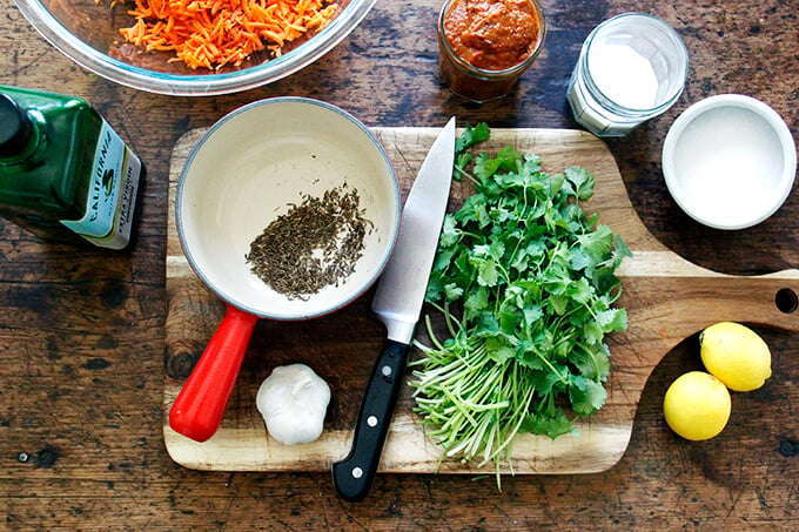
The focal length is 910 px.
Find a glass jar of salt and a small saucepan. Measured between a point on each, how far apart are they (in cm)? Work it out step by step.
Glass jar of salt: pixel (626, 74), depth ≈ 68.6 cm
Small saucepan: pixel (254, 199), depth ≈ 70.2 cm
Offset in the image plane ≈ 29.9 cm
Depth offset = 70.2 - 68.6 = 1.6 cm
Distance = √(offset in the image plane² + depth offset²) = √(29.9² + 1.6²) = 29.9 cm
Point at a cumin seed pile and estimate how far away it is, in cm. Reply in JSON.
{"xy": [311, 244], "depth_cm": 69.4}
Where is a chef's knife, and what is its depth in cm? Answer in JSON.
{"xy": [400, 315], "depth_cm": 67.2}
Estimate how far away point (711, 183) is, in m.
0.699
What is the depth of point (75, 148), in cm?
60.3
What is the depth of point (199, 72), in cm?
67.9
